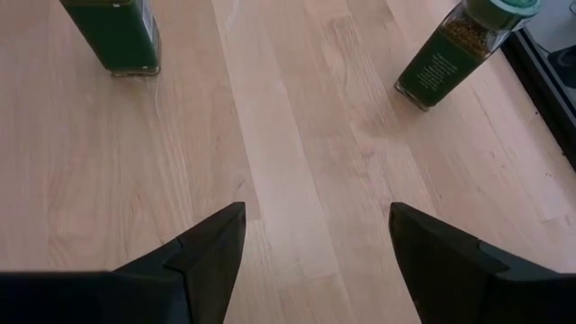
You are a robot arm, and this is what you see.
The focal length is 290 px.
What is the Euclidean distance from the gripper fingertips to the green-lidded spice jar @ (479, 23)? Reply in plain English.
Answer: The distance separating the green-lidded spice jar @ (479, 23) from the fingertips is 18.2 centimeters.
Checking: how far is the green lid @ (502, 14) from my camera right now? Reply in plain English.
Answer: From the lens, the green lid @ (502, 14) is about 17.9 centimeters away.
How do I reposition the tool tip sideways and up or down so it's aimed at the green lid @ (502, 14)? Reply in plain English.
Answer: Relative to where the gripper currently aims, the green lid @ (502, 14) lies 12.2 centimeters right and 7.9 centimeters up.
